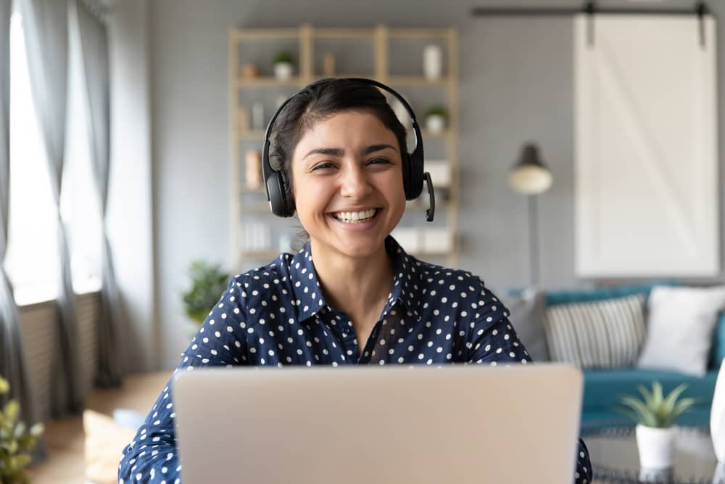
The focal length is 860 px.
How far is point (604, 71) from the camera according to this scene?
6.48 metres

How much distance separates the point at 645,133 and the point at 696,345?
2.57 metres

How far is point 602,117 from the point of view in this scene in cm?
649

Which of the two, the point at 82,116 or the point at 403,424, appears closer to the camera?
the point at 403,424

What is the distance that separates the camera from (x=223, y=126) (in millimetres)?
6449

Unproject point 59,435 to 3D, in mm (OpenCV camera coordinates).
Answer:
(-1608, 1024, 4543)

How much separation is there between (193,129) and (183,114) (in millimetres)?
137

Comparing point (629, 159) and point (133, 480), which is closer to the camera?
point (133, 480)

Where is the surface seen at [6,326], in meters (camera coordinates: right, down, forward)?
(-1.62, 0.38, 3.89)

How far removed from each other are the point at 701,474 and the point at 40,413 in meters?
3.51

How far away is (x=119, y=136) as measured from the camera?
20.4 ft

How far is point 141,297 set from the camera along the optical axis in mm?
6316

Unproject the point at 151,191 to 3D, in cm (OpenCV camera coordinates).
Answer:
(-156, -37, 630)

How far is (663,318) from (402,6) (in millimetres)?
3234

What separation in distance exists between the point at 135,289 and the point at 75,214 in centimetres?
69

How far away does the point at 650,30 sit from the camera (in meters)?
6.47

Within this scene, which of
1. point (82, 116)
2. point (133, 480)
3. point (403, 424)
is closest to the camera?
point (403, 424)

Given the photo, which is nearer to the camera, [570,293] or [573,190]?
[570,293]

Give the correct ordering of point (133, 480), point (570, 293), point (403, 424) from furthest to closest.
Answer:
point (570, 293)
point (133, 480)
point (403, 424)

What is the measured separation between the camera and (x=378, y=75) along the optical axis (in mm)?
6336

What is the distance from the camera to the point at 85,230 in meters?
6.07

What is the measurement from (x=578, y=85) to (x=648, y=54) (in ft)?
1.91

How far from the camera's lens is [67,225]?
5773mm
